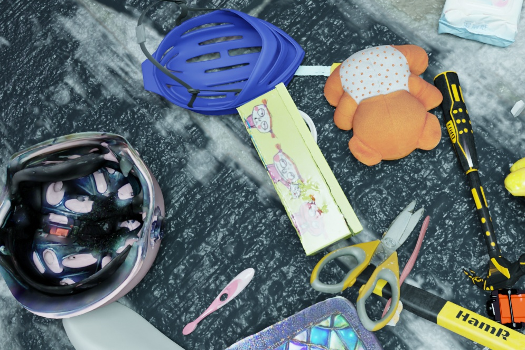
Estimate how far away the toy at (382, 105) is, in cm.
70.1
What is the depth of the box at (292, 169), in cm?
66.8
